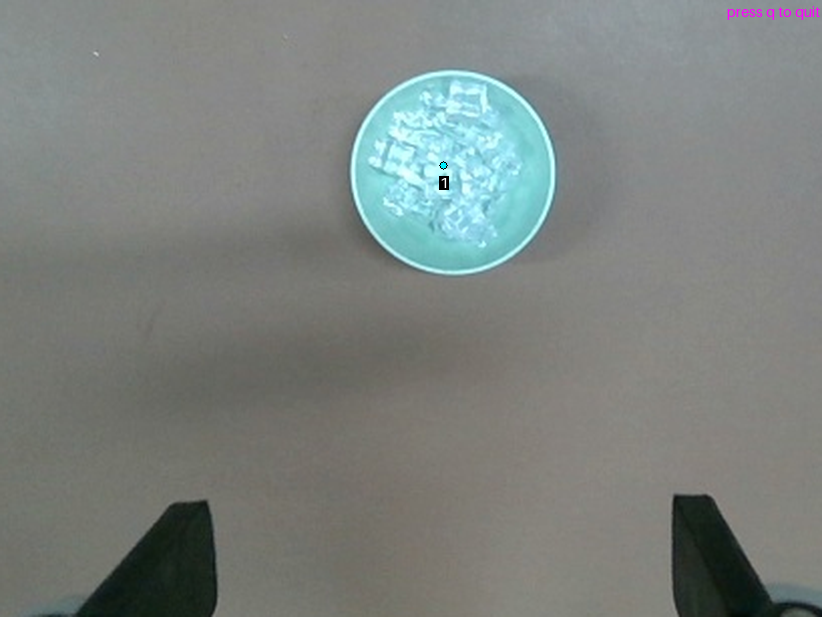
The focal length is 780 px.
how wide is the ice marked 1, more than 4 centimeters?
yep
